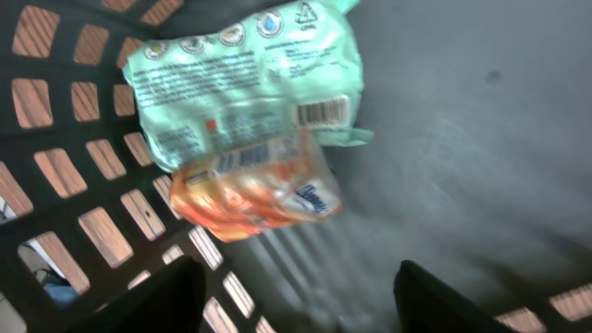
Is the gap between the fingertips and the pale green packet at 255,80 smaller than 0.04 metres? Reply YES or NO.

NO

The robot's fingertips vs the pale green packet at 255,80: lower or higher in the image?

lower

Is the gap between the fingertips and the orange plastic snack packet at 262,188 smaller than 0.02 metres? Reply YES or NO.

NO

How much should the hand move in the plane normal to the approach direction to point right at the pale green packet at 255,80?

0.020 metres to the left; 0.046 metres up

